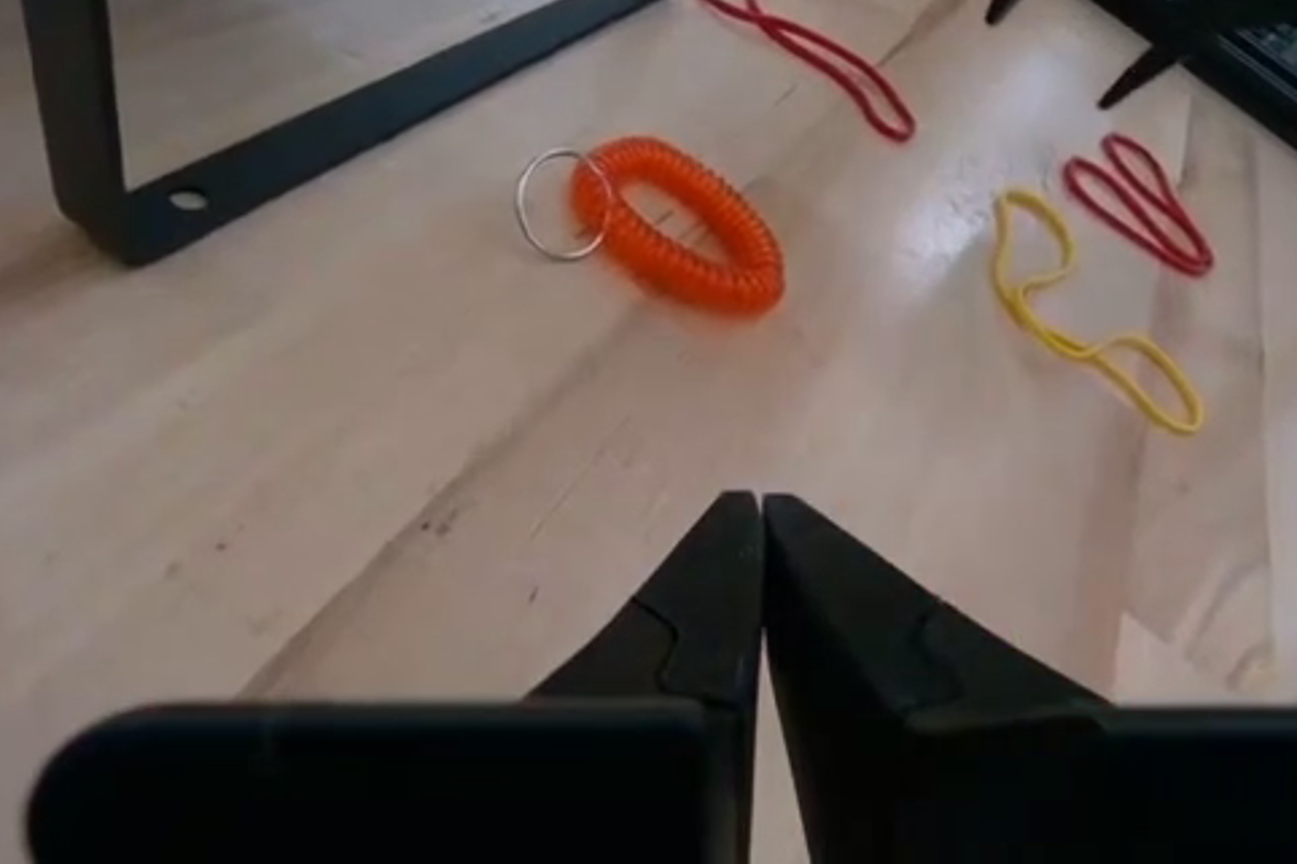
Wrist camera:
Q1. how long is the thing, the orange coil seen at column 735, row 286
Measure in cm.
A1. 6.0

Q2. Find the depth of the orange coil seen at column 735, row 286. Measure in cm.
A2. 21.0

